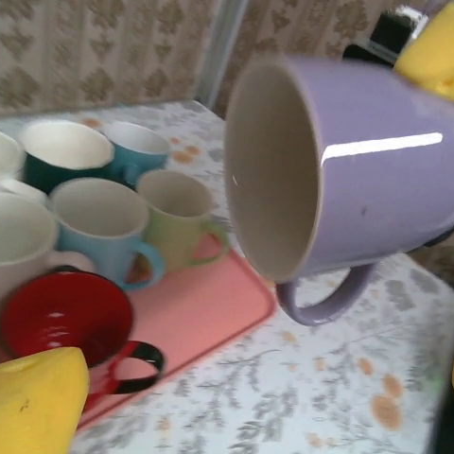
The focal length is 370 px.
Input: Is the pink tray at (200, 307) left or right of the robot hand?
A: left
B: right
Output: A
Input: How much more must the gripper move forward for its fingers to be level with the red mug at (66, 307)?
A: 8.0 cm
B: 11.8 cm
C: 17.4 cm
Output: C
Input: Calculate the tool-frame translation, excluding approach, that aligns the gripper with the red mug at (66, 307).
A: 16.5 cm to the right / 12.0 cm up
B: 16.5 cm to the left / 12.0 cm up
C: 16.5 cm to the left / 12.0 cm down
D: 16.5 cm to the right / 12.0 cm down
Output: C
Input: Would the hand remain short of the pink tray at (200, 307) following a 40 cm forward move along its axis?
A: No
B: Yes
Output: A
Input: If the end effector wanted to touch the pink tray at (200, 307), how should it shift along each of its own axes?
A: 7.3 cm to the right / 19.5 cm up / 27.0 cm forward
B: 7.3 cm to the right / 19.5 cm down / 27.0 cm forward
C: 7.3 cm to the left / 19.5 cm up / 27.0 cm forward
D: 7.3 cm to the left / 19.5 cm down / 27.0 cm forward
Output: D
